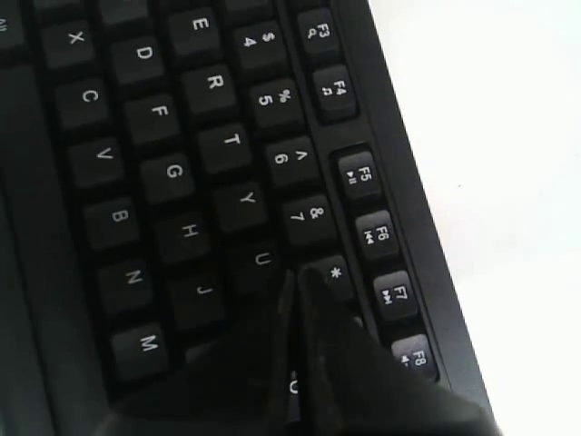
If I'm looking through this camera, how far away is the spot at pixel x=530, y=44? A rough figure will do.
169 mm
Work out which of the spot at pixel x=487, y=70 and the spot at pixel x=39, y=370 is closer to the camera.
the spot at pixel x=39, y=370
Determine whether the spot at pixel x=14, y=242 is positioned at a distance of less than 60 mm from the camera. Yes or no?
no
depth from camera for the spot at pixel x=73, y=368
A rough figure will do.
129 mm
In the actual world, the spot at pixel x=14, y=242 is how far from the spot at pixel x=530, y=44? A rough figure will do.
189 mm
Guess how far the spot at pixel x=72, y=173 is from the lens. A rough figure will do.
134 mm
